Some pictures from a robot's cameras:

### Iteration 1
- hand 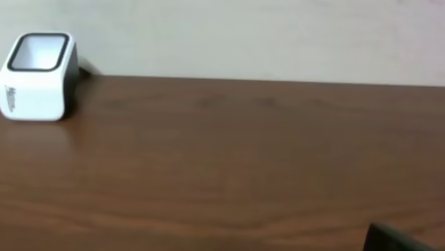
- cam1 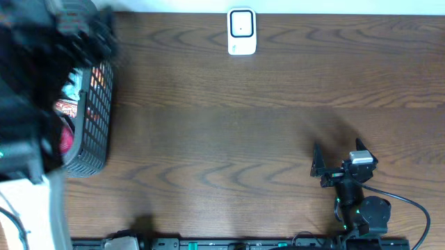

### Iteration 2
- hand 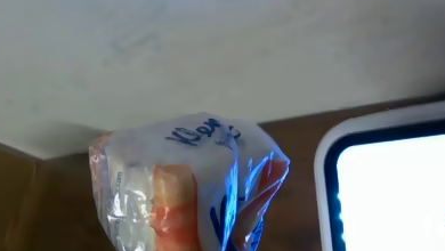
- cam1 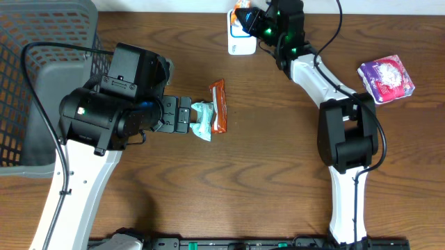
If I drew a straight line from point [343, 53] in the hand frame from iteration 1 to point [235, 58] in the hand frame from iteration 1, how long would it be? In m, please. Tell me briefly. Approximately 0.166m.
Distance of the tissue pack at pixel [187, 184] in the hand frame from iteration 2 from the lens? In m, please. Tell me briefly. Somewhere near 0.067m.
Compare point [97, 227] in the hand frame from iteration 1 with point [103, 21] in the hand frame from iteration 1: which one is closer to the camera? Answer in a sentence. It looks like point [97, 227] in the hand frame from iteration 1 is nearer.
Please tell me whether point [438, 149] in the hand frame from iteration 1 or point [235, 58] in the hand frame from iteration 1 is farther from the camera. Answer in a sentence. I'd go with point [235, 58] in the hand frame from iteration 1.
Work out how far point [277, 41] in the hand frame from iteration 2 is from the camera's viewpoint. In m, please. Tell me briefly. Depth: 0.239m.
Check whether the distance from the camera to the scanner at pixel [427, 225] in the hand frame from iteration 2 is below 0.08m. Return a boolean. False
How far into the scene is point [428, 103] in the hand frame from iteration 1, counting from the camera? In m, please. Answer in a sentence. Its depth is about 0.584m.
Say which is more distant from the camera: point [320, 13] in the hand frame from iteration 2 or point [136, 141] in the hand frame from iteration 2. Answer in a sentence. The more distant is point [320, 13] in the hand frame from iteration 2.
